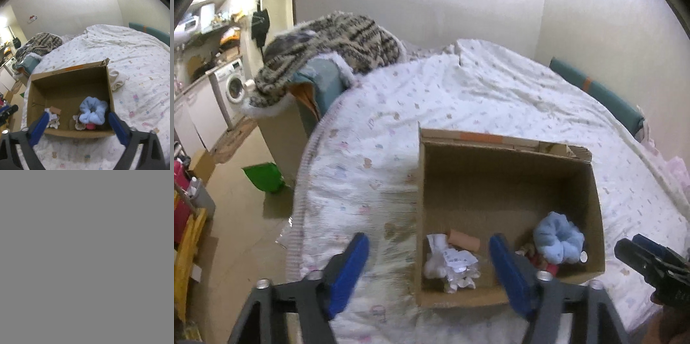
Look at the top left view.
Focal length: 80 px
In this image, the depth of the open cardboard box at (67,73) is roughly 24.3 cm.
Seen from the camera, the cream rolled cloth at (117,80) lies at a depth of 29.5 cm.
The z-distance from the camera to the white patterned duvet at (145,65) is 36.7 cm.
